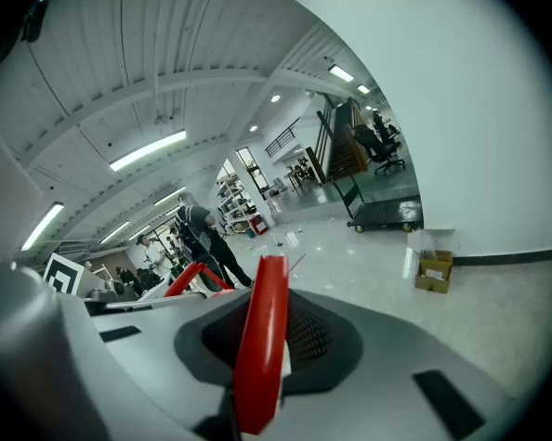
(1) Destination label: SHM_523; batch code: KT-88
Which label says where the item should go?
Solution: The item should go to SHM_523.
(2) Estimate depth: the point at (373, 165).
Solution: about 318 cm
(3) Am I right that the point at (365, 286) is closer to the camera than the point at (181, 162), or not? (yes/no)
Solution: yes
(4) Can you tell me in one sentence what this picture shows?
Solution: It is a wide-angle view of a bright indoor workspace with people standing on the left, a cart and an open cardboard box on the right, and a grey device with a red piece in the foreground.
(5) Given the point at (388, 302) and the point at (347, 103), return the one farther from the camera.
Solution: the point at (347, 103)
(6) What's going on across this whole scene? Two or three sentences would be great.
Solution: A fisheye camera looks out over a large room with a white arched ceiling, long bright lights and a pale shiny floor. People stand on the left, one of them in dark clothes, while a flat cart and an open cardboard box sit towards the right near a white wall. A grey surface with a bright red piece sticking up fills the foreground.
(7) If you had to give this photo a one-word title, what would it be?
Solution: Workshop
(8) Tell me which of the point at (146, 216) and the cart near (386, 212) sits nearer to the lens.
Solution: the cart near (386, 212)
